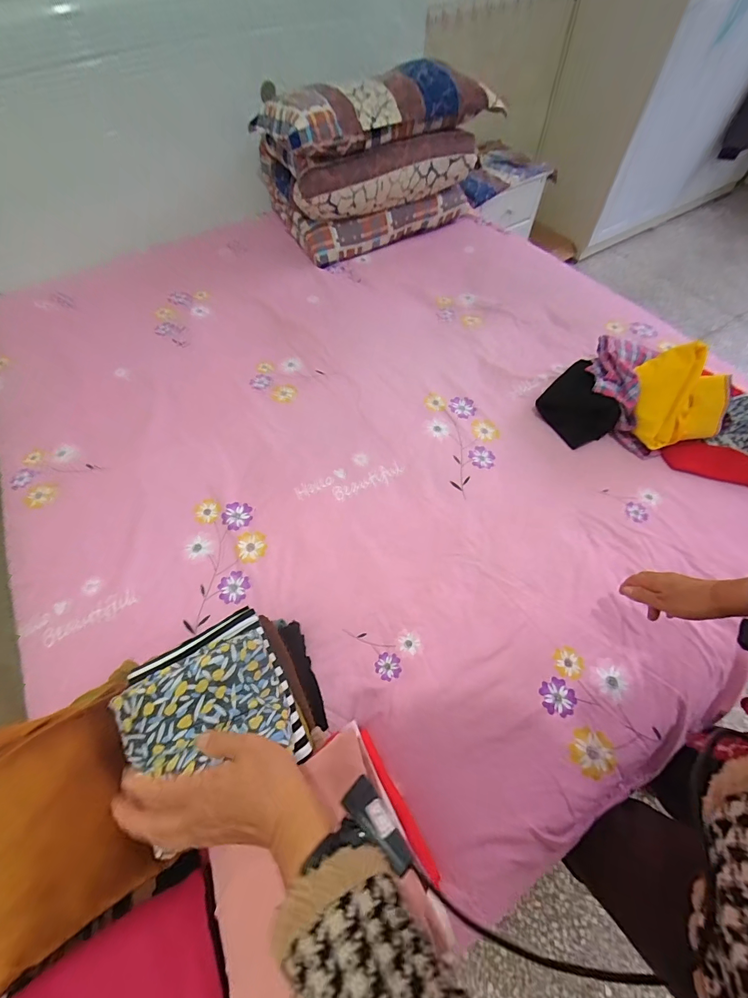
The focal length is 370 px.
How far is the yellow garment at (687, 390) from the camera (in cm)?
78.2
